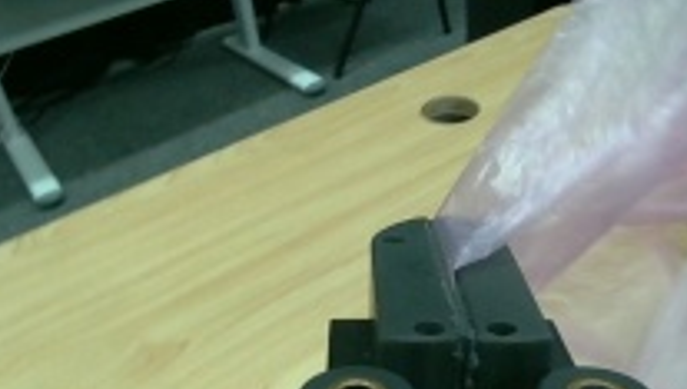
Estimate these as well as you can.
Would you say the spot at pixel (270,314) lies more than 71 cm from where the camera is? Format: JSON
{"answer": false}
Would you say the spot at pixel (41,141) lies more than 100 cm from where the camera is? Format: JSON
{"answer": true}
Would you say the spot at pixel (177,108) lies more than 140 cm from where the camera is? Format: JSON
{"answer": true}
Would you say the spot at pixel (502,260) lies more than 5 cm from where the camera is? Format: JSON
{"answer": true}
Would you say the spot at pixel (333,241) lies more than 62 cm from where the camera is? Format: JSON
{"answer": false}
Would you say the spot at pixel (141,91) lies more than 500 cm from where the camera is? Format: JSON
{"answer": false}
